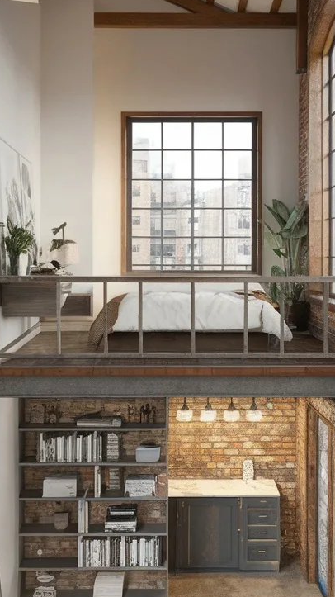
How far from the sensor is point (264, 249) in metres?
8.75

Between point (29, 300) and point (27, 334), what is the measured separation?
58.7 inches

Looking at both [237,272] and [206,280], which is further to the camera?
[237,272]

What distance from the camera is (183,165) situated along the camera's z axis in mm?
8846

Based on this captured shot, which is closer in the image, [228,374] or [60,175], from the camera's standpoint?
[228,374]

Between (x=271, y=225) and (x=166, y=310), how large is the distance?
3.25m

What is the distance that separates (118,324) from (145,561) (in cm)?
265

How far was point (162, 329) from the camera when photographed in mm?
5780

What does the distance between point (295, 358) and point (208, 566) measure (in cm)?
367

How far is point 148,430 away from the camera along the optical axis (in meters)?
7.15

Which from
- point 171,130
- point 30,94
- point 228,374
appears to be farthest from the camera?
point 171,130

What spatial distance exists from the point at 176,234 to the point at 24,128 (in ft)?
8.17

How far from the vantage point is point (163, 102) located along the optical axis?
871cm

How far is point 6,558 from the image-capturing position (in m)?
6.51

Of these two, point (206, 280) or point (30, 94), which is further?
point (30, 94)

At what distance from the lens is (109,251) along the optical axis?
881 centimetres

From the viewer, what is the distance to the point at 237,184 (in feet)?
29.0

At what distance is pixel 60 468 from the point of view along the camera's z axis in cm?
723

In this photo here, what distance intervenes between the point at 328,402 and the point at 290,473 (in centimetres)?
230

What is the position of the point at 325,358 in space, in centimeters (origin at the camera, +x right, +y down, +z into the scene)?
(114, 43, 524)

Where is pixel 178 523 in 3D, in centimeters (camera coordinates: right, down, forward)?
(12, 242, 792)

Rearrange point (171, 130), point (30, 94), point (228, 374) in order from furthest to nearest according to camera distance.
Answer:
point (171, 130)
point (30, 94)
point (228, 374)

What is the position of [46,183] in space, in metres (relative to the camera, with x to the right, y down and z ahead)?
(-1.37, -1.31, 8.27)
